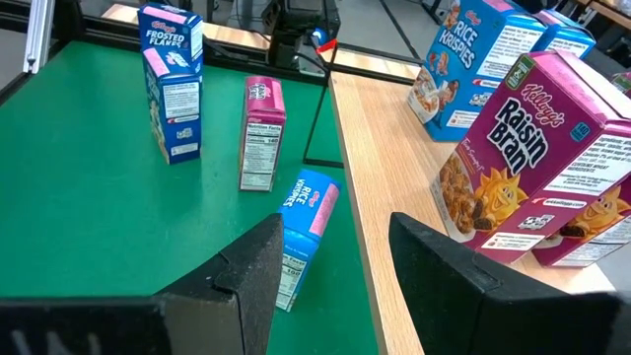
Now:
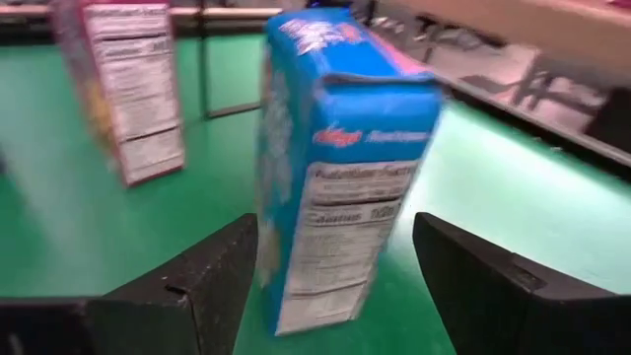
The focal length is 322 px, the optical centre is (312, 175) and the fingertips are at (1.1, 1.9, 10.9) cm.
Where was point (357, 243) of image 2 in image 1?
[285, 279]
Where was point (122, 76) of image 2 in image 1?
[251, 148]
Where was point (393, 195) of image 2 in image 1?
[300, 269]
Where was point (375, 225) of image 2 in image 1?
[291, 276]
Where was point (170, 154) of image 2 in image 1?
[263, 183]
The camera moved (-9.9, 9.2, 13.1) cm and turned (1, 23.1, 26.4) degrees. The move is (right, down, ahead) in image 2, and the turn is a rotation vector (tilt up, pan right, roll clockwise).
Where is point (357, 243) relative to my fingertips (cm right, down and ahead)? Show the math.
Same point in image 1: (285, 279)
Lens distortion: small
With the camera's turn undone = (285, 279) rotated by (-1, -23.1, -26.4) degrees = (205, 327)
Shift in x = 205 - 357 = -152 px
Pixels from centre = 205 - 312 = -107 px
Depth = (focal length * move right - pixels from centre * move ahead) / shift = (322 * (-9.9) - (-107) * 13.1) / (-152) = (-3187.8 - (-1401.7)) / (-152) = -1786.1 / (-152) = 11.8 cm
Right of the camera = (x - centre x) * depth / focal length = (357 - 312) * 11.8 / 322 = 1.6 cm
Down from the camera = (y - centre y) * depth / focal length = (243 - 175) * 11.8 / 322 = 2.5 cm
Offset = (right, down, depth) - fingertips = (1.6, 2.5, 11.8) - (1.1, 1.9, 10.9) = (0.5, 0.6, 0.9) cm
Would the fingertips close on that exact spot? maybe
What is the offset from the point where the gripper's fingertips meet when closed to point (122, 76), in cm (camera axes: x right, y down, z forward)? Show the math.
Same point in image 1: (251, 148)
Lens distortion: small
With the camera's turn undone = (251, 148) rotated by (-1, -23.1, -26.4) degrees = (96, 218)
Shift in y = 218 - 76 = 142 px
Pixels from centre = 218 - 175 = 43 px
Depth = (focal length * move down - pixels from centre * move ahead) / shift = (322 * 9.2 - 43 * 13.1) / 142 = (2962.4 - 563.3) / 142 = 2399.1 / 142 = 16.9 cm
Right of the camera: about -10.1 cm
Down from the camera: about -5.3 cm
Offset = (right, down, depth) - fingertips = (-10.1, -5.3, 16.9) - (1.1, 1.9, 10.9) = (-11.2, -7.2, 6.0) cm
Would the fingertips close on that exact spot? no
